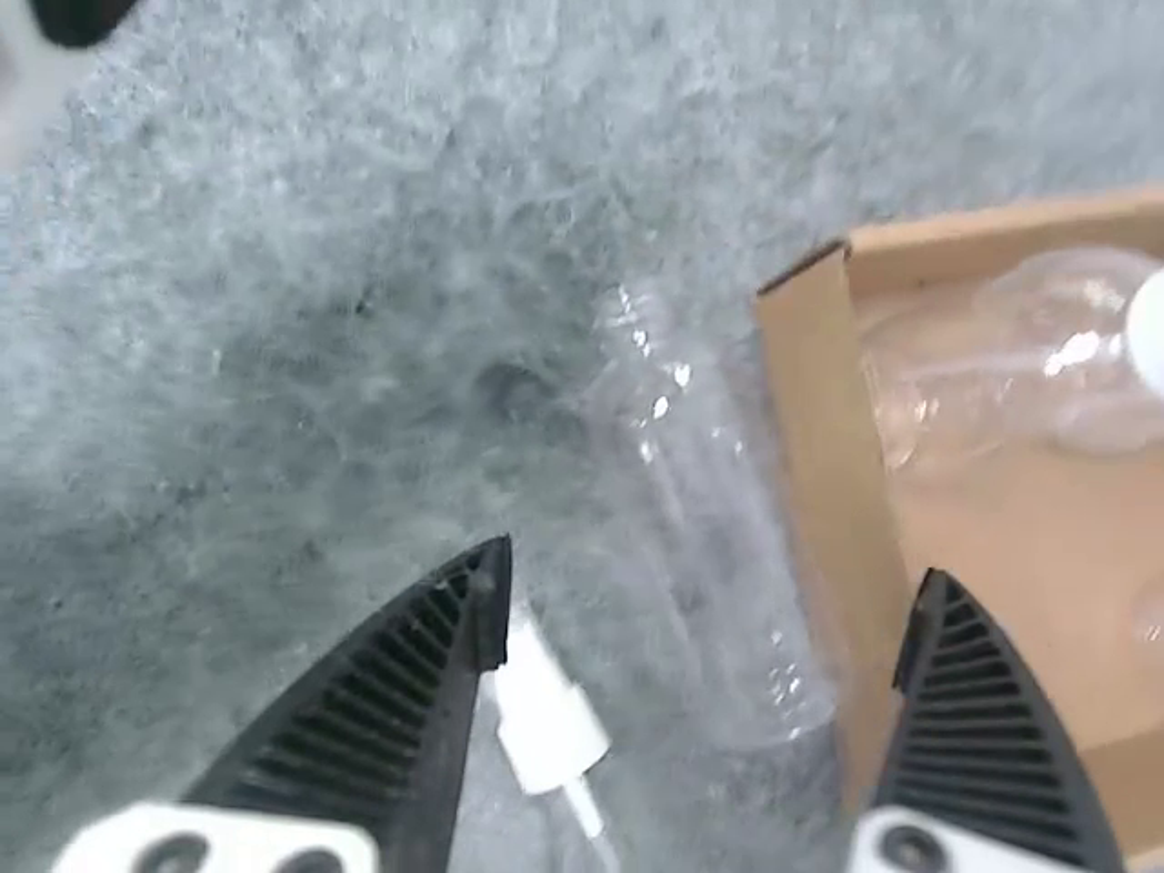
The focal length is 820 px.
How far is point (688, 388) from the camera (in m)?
0.22
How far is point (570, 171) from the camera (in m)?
0.22
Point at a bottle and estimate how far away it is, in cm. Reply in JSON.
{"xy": [1048, 353], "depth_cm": 24.6}
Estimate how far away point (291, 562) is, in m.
0.20
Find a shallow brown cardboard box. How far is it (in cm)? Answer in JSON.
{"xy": [1052, 535], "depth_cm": 24.4}
